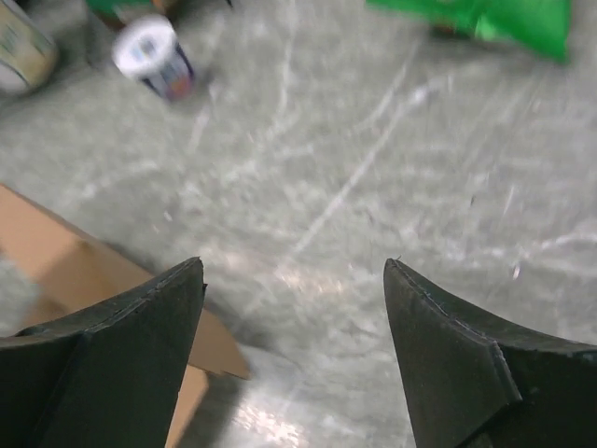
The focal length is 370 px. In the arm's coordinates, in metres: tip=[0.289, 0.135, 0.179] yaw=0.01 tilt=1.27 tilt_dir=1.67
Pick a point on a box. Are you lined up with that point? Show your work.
Box: pixel (34, 232)
Spot straight below the gripper: (359, 319)
Offset right in the picture ≈ -0.148 m
Offset up in the picture ≈ 0.029 m
Picture right, in the arm's axes = (cos(yaw), sin(yaw)) = (cos(0.01), sin(0.01)) = (1.000, 0.010)
Picture up, in the arm's axes = (-sin(yaw), cos(yaw)) = (-0.010, 1.000)
Move = offset right · picture right + offset up · picture up = -0.148 · (1.000, 0.010) + 0.029 · (-0.010, 1.000) = (-0.148, 0.028) m
Target = tip + move = (0.289, 0.135) + (-0.148, 0.028) = (0.141, 0.163) m
Length of the move = √((-0.148)² + 0.028²) = 0.151 m
Lined up (within 0.02 m)? 0.151 ≥ 0.02, so no
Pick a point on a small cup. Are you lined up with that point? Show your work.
Small cup: pixel (147, 55)
Spot straight below the gripper: (359, 319)
Offset right in the picture ≈ -0.197 m
Offset up in the picture ≈ 0.268 m
Picture right, in the arm's axes = (cos(yaw), sin(yaw)) = (cos(0.01), sin(0.01)) = (1.000, 0.010)
Picture up, in the arm's axes = (-sin(yaw), cos(yaw)) = (-0.010, 1.000)
Move = offset right · picture right + offset up · picture up = -0.197 · (1.000, 0.010) + 0.268 · (-0.010, 1.000) = (-0.200, 0.266) m
Target = tip + move = (0.289, 0.135) + (-0.200, 0.266) = (0.089, 0.401) m
Length of the move = √((-0.200)² + 0.266²) = 0.333 m
Lined up (within 0.02 m)? 0.333 ≥ 0.02, so no
